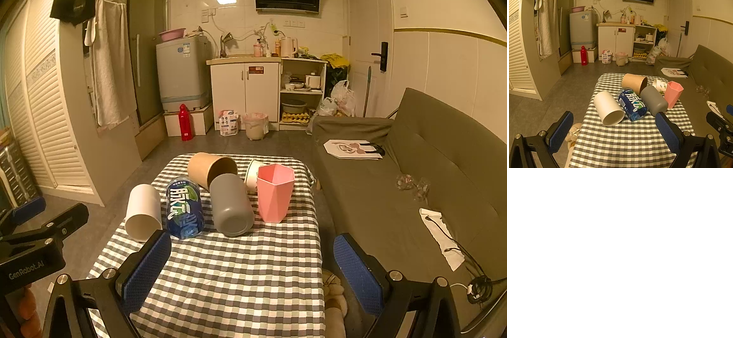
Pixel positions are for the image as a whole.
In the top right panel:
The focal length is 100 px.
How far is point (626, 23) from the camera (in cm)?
175.8
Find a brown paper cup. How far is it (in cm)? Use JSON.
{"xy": [634, 83], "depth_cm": 38.2}
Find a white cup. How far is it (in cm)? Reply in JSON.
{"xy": [608, 109], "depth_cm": 26.7}
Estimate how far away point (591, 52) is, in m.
1.89
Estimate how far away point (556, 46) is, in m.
1.23
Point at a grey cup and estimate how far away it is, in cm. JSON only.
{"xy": [653, 100], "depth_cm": 31.1}
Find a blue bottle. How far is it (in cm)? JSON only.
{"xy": [632, 105], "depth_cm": 28.5}
